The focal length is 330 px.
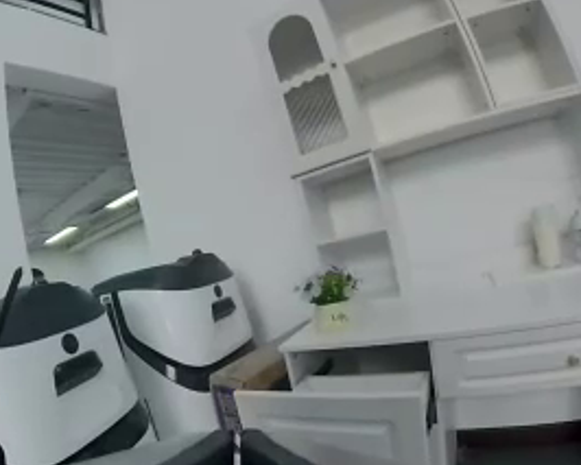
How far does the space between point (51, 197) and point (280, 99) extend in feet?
13.830

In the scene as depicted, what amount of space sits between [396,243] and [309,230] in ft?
0.986

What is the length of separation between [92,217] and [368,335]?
16.102 ft

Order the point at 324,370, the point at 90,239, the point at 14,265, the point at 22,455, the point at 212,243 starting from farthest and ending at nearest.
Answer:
the point at 90,239 → the point at 212,243 → the point at 14,265 → the point at 324,370 → the point at 22,455

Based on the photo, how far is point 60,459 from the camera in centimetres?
52.5

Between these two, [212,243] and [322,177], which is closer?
[322,177]

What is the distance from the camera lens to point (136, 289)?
1.086 m

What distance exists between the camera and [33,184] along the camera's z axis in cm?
328.4

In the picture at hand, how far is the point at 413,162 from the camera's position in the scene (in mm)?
1240

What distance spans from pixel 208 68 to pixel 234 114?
0.318m

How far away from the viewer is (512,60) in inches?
41.31

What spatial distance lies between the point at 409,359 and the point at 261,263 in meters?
0.823

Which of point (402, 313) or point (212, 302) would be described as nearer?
point (402, 313)

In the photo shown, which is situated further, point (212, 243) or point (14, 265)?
point (212, 243)

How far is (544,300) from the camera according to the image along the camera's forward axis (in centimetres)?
70.3

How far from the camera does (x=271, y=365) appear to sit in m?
0.953

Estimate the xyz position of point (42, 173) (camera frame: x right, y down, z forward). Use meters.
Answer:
(-2.740, -0.742, 3.115)

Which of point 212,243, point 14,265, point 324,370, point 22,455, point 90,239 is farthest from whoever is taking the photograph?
point 90,239

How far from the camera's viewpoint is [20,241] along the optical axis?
1.214 meters

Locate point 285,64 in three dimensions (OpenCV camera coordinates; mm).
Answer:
(-10, -623, 1184)

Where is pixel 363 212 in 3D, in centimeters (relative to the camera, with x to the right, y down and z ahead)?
(29.3, -8.1, 133.7)

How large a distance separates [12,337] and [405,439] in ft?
2.680

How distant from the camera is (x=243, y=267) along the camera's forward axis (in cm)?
157.1
